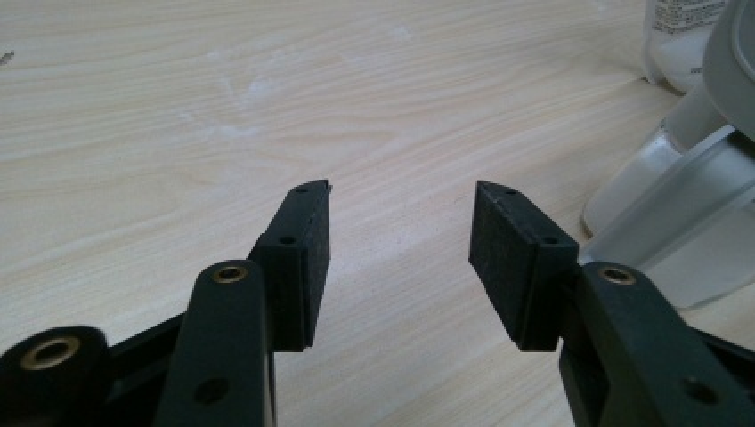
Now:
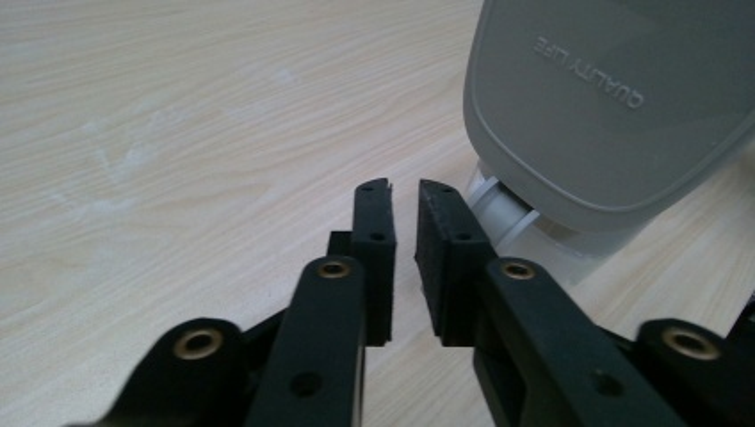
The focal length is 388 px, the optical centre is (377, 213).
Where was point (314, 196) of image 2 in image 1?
[439, 152]
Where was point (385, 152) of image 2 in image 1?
[510, 119]
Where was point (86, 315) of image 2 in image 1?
[215, 232]
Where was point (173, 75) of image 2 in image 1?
[293, 18]
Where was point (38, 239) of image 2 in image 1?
[168, 152]
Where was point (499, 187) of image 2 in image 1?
[729, 140]
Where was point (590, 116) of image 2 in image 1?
out of view
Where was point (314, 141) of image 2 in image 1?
[436, 99]
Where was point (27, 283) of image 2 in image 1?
[159, 192]
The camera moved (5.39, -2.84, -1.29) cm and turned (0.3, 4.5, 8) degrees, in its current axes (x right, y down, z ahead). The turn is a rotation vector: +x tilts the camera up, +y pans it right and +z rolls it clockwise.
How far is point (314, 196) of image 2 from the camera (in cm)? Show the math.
Same point in image 1: (439, 152)
Lens distortion: small
Corrected for the turn = (439, 152) rotated by (-0.3, -4.5, -8) degrees = (399, 149)
Parallax in x = 399 - 314 = 85 px
Pixels from centre = 399 - 377 = 22 px
Depth = (focal length * move right - pixels from centre * move ahead) / parallax = (388 * 5.39 - 22 * (-1.29)) / 85 = (2091.32 - (-28.38)) / 85 = 2119.7 / 85 = 24.9 cm
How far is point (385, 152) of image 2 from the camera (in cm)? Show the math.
Same point in image 1: (510, 119)
Lens distortion: small
Corrected for the turn = (510, 119) rotated by (-0.3, -4.5, -8) degrees = (463, 108)
Parallax in x = 463 - 385 = 78 px
Pixels from centre = 463 - 377 = 86 px
Depth = (focal length * move right - pixels from centre * move ahead) / parallax = (388 * 5.39 - 86 * (-1.29)) / 78 = (2091.32 - (-110.94)) / 78 = 2202.26 / 78 = 28.2 cm
